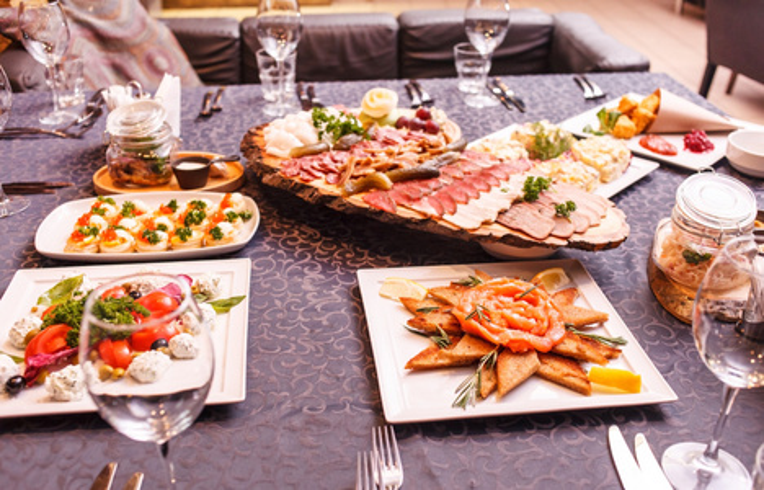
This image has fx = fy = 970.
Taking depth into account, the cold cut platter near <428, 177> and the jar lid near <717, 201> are 338 mm apart.
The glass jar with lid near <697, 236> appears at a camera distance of 960 mm.
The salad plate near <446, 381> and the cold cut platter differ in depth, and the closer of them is the salad plate.
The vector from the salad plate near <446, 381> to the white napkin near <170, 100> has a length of 620 mm.
